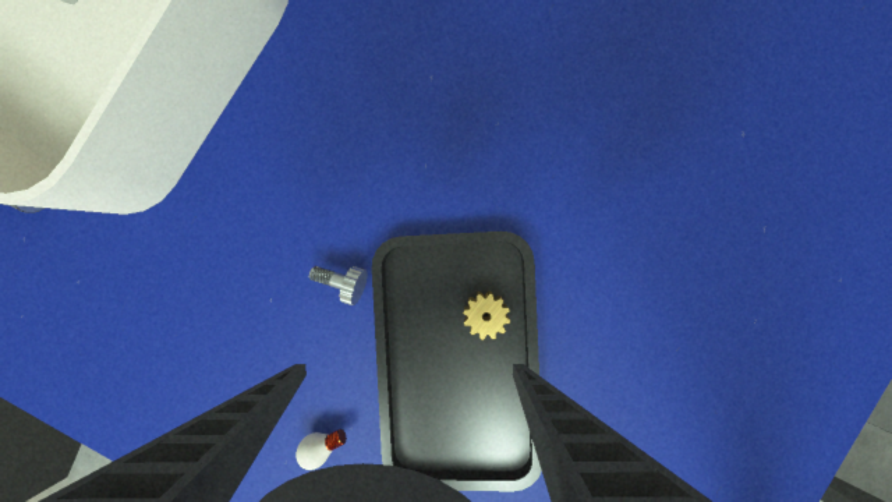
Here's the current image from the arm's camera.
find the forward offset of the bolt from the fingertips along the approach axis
3.3in
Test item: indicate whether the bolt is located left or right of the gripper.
left
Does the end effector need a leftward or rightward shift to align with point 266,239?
left
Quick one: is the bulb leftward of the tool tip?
yes
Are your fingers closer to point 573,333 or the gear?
the gear
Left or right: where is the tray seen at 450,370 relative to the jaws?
right
